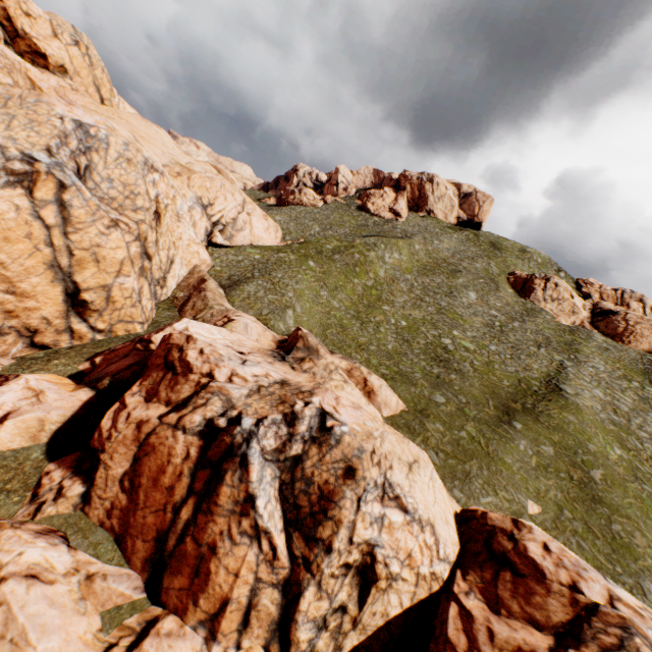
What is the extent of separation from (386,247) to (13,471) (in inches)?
2079

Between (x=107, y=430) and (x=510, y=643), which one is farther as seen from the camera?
(x=107, y=430)

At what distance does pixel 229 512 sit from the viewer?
465 inches

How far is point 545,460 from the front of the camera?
2447 centimetres

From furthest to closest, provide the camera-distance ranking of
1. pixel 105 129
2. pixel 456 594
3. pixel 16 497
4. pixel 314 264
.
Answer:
pixel 314 264, pixel 105 129, pixel 16 497, pixel 456 594

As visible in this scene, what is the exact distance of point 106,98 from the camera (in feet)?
135

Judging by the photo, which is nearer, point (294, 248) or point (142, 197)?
point (142, 197)

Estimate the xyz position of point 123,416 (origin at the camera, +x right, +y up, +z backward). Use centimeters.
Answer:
(-928, -414, -1496)

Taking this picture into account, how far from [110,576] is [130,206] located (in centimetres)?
2268

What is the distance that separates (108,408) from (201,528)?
10.3m

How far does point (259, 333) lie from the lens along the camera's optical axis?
28.3 m

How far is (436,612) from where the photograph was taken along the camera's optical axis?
469 inches

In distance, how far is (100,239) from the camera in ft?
72.0

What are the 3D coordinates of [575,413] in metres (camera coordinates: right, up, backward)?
(22.87, -8.00, -29.94)

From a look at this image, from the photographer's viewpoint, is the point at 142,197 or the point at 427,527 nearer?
the point at 427,527

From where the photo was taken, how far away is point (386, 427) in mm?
16234

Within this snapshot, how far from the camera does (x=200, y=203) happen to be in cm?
3806

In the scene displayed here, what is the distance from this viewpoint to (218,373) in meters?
16.3

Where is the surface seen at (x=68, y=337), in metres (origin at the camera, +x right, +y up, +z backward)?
(-18.03, -0.82, -22.84)

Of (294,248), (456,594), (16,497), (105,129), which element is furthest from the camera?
(294,248)

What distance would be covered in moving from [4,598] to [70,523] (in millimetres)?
3574

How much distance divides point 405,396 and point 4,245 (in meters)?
29.2

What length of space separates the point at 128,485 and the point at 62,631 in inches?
178
